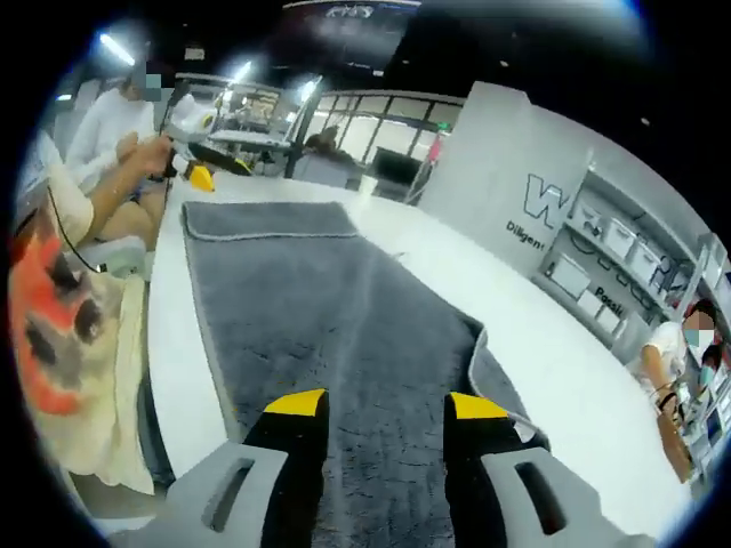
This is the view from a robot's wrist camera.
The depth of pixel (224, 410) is 0.113 metres.
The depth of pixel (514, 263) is 2.403 metres.
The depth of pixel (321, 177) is 2.279 metres.
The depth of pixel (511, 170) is 2.255 metres.
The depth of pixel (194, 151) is 0.255 metres.
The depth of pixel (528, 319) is 0.484 metres.
